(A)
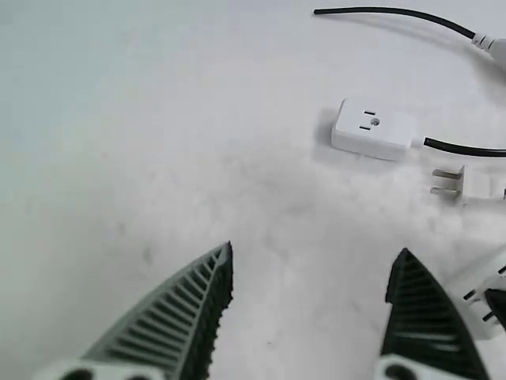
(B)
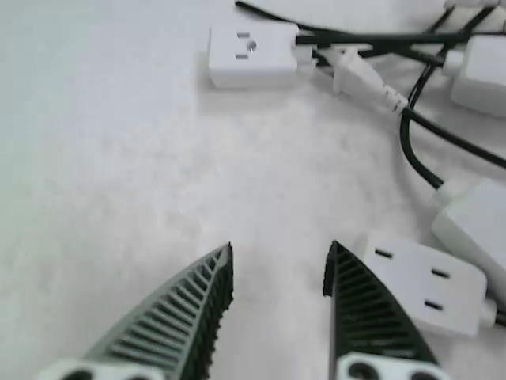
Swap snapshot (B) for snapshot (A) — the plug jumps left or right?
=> right
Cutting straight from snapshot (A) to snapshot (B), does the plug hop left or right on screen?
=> left
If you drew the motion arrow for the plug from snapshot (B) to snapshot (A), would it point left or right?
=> right
